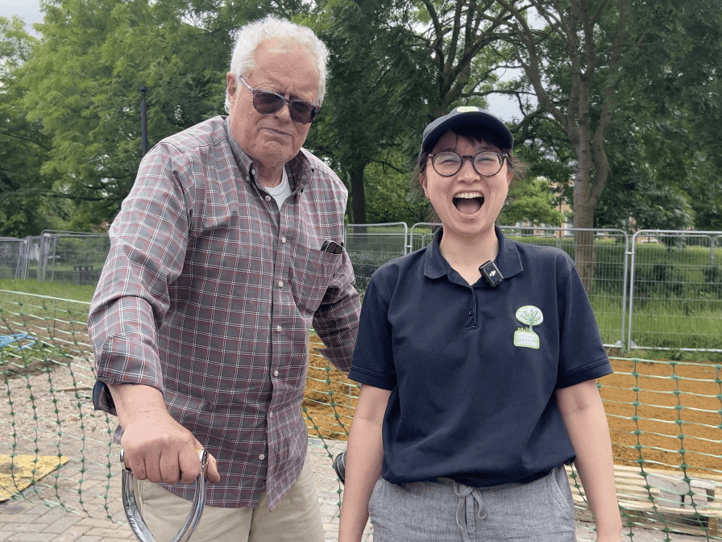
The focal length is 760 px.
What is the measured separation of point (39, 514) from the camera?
4915 mm

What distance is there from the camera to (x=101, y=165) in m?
27.7

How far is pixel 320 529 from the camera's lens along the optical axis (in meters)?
2.56

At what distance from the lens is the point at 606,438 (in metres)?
1.81

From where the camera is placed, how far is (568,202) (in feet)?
81.4

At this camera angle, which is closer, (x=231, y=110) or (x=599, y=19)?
(x=231, y=110)

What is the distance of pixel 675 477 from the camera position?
5.25 m

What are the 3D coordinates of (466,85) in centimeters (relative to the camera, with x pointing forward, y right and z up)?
(2214, 309, 538)

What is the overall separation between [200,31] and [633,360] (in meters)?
17.5

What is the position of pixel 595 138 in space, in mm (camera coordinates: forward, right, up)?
(16276, 5040, 2844)

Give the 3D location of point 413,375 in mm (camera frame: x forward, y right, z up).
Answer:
(1777, 123, -244)

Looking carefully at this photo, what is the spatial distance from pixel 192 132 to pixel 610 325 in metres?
11.1

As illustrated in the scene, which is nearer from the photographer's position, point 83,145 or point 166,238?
point 166,238

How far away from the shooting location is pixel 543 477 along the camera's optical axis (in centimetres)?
175

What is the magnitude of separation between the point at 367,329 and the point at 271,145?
660 mm

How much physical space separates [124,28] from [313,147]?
8119 millimetres

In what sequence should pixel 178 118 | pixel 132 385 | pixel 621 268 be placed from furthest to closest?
pixel 178 118 > pixel 621 268 > pixel 132 385

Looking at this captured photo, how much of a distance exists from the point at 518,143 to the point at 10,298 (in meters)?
14.6

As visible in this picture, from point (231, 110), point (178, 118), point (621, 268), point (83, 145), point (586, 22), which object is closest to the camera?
point (231, 110)

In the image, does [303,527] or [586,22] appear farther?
[586,22]

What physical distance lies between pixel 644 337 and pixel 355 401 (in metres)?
5.91

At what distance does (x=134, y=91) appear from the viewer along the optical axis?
2332 centimetres

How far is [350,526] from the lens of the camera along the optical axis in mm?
1896
